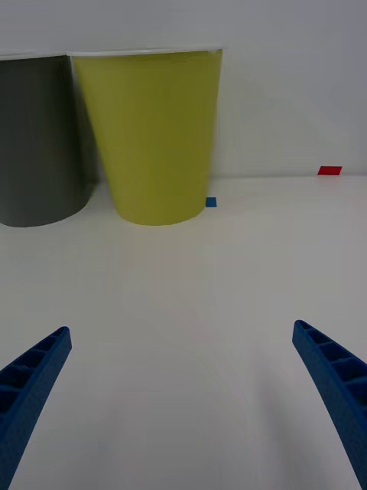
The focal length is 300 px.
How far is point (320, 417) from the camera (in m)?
0.223
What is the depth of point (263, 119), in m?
0.537
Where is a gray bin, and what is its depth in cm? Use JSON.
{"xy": [41, 165], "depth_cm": 42.5}
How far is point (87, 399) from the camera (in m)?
0.241
